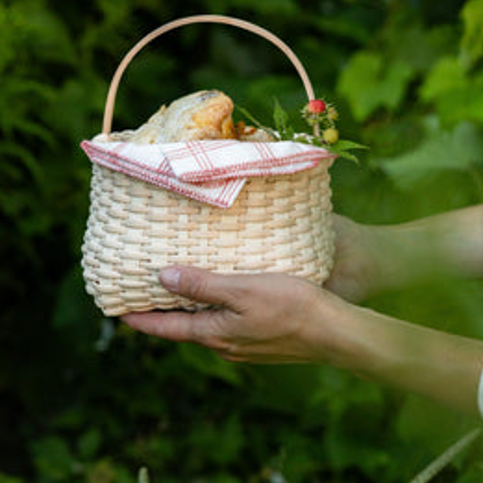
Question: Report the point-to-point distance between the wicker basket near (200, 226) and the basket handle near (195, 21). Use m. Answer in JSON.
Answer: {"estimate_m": 0.19}

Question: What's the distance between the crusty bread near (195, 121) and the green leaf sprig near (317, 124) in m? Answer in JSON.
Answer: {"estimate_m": 0.11}

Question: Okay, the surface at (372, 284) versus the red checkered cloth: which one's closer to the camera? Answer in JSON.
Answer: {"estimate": "red checkered cloth"}

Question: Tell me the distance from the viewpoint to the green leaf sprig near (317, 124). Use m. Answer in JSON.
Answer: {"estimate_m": 1.32}

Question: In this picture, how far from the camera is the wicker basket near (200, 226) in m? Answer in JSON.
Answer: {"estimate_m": 1.26}

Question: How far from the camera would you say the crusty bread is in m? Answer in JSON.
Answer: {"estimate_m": 1.30}

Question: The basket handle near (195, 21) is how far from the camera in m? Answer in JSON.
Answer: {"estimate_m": 1.33}

